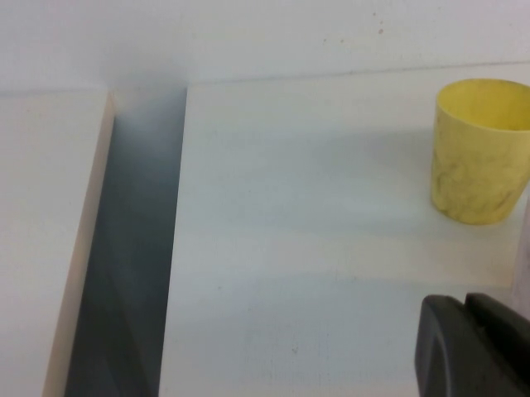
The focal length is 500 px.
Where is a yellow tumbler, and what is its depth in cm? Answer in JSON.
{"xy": [481, 159], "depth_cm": 33.3}
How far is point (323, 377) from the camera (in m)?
0.28
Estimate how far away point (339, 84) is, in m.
0.57
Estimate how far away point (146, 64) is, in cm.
57.4
